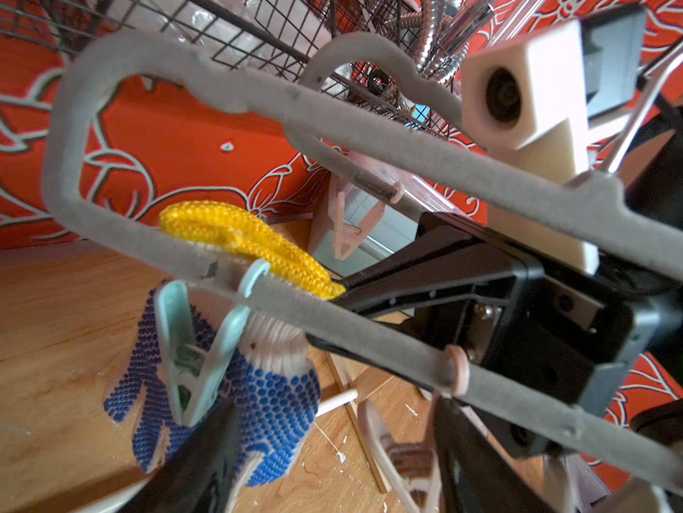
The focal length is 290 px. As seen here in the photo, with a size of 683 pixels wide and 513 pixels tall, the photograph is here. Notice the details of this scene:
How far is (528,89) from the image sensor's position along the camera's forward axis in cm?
9.1

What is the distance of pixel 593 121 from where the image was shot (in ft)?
0.33

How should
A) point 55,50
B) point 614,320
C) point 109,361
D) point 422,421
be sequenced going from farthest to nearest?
point 422,421 > point 109,361 > point 55,50 > point 614,320

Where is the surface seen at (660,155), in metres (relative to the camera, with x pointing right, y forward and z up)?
(0.141, 0.130, 0.042)

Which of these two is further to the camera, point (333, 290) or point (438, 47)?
point (438, 47)

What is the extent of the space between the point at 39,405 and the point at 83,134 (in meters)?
0.27

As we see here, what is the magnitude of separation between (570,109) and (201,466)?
5.62 inches

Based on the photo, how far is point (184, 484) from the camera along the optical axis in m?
0.06

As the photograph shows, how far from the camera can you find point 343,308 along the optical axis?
0.11 metres

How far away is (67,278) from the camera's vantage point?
0.30 metres

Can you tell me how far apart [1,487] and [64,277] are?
17.5 cm

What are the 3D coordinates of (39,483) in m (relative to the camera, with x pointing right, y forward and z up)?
(-0.225, 0.213, -0.158)

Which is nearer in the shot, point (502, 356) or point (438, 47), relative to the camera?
point (502, 356)

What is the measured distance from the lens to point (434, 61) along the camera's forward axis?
0.827 ft

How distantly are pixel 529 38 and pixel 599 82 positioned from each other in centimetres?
2.8

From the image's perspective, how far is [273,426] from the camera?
127 mm

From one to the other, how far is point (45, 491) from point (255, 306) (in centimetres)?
26.9

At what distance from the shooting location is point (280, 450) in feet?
0.44

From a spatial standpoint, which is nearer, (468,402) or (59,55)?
(468,402)

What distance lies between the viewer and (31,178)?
268 mm

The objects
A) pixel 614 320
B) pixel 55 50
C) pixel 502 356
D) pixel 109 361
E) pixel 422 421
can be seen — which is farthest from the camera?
pixel 422 421

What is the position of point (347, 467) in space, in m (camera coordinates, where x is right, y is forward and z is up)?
(0.007, 0.369, -0.247)

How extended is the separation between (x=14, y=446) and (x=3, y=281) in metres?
0.14
